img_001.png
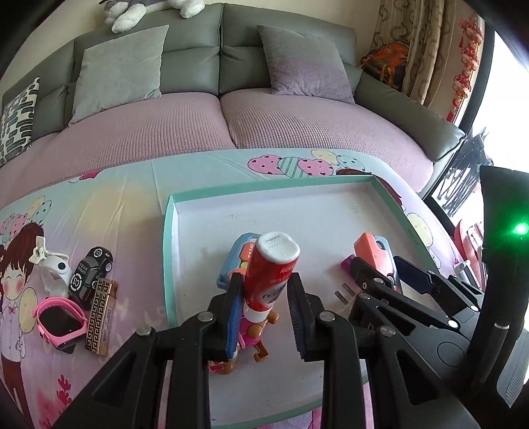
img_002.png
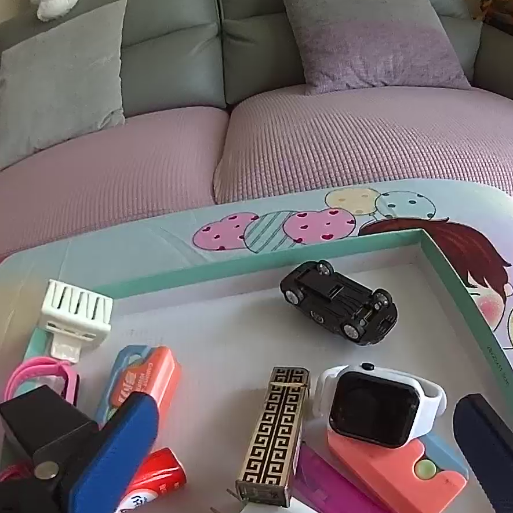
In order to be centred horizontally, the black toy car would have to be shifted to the left.
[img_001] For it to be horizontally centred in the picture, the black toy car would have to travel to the right.
